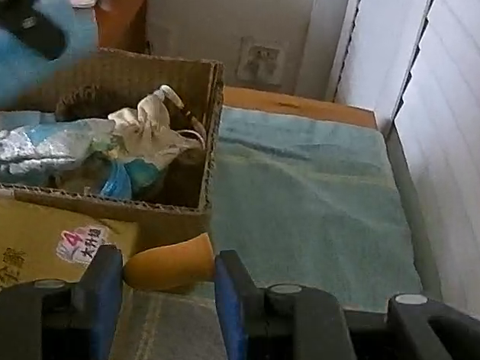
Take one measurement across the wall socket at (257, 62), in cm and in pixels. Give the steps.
Real size ≈ 8.5 cm
Endpoints: (238, 59), (284, 66)
Size in the image = √((284 − 238)² + (66 − 59)²) = 47 px
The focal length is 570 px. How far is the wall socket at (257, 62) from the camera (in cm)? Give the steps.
Depth = focal length × real size / size in the image = 570 × 8.5 / 47 = 103.1 cm
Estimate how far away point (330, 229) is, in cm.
33.4
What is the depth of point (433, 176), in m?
0.36
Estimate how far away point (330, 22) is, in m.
0.95
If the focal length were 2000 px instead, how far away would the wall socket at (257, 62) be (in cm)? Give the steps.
Depth = focal length × real size / size in the image = 2000 × 8.5 / 47 = 361.7 cm
